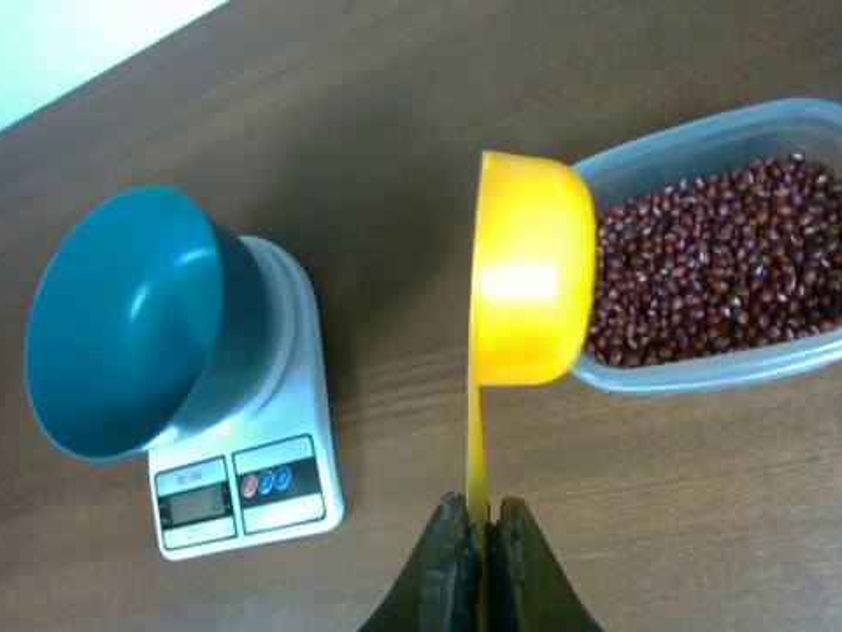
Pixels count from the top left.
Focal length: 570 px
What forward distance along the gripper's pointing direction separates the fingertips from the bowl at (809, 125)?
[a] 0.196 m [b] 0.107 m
[a]
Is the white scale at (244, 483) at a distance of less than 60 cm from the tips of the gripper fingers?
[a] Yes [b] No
[a]
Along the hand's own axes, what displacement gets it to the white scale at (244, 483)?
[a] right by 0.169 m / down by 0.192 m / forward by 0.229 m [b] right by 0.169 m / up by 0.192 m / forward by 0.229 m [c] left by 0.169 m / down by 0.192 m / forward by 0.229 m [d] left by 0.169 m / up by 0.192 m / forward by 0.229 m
[c]
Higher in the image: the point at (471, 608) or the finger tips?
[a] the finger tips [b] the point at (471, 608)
[a]
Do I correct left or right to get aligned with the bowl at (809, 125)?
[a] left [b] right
[b]
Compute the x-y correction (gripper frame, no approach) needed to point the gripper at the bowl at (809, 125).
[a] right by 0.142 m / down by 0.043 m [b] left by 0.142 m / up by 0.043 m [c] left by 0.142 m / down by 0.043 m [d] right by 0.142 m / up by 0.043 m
[d]
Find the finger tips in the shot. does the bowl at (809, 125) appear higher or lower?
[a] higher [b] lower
[a]
